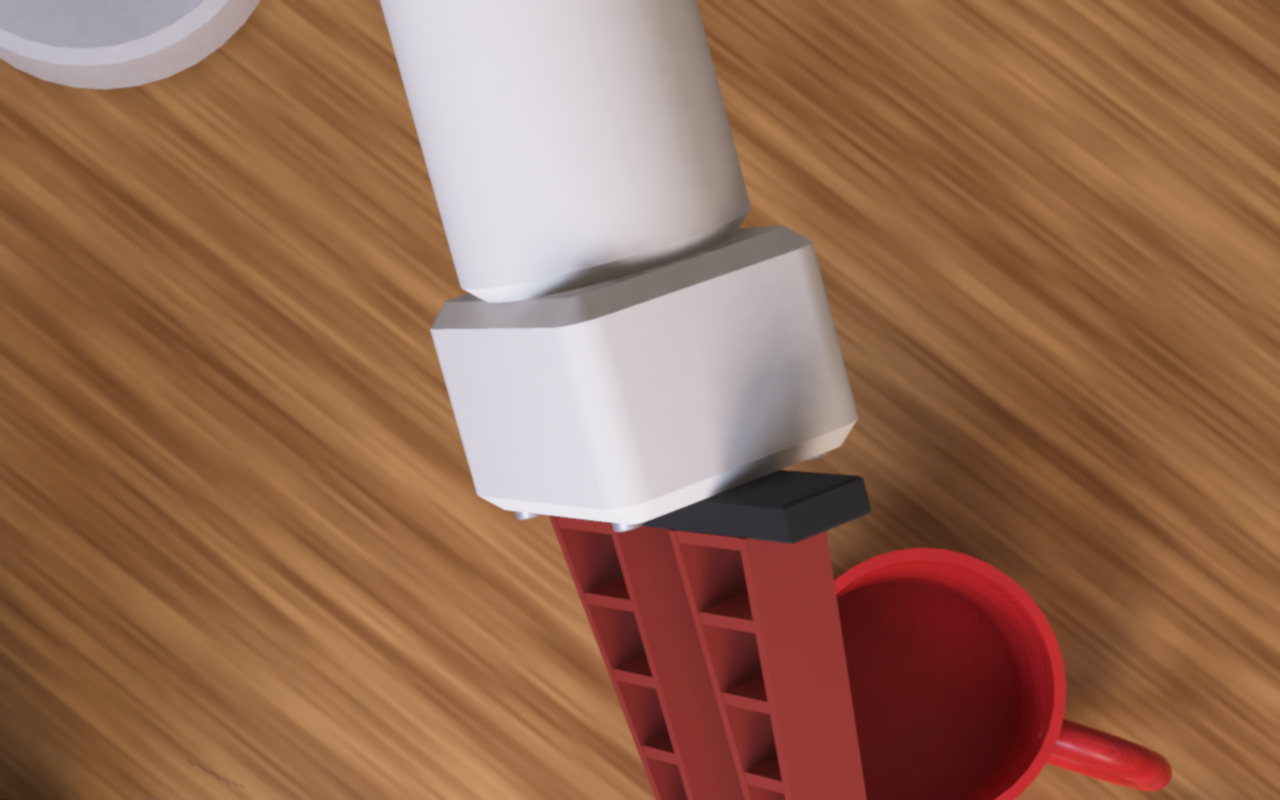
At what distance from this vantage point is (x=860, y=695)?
2.678 ft

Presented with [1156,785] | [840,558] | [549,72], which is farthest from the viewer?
[840,558]

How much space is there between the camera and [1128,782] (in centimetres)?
78.1

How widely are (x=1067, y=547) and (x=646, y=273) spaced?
42.3cm

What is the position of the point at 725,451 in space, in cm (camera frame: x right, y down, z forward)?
(1.3, 0.8, 43.0)

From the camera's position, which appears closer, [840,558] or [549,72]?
[549,72]

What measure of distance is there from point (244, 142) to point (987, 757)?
28.2 centimetres

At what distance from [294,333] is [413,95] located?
40.3 cm

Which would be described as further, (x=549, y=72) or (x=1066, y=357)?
(x=1066, y=357)

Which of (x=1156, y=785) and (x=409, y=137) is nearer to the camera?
(x=1156, y=785)

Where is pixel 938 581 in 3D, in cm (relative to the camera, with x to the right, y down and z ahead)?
(8.4, 5.1, 80.1)

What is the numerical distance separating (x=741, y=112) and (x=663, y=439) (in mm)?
430

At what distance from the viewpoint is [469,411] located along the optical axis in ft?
1.502

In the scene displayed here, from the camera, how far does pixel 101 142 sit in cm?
84.2

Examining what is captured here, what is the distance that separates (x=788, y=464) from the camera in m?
0.439

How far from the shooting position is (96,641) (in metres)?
0.822

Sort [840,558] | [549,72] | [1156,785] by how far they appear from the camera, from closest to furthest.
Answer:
[549,72] < [1156,785] < [840,558]

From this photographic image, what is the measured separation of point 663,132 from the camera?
1.404 feet

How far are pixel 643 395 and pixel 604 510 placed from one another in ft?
0.061

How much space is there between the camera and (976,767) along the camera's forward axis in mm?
813

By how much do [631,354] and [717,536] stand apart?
32 mm

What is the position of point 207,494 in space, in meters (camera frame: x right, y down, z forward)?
(-0.126, 0.027, 0.828)

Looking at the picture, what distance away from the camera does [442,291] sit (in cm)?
83.6
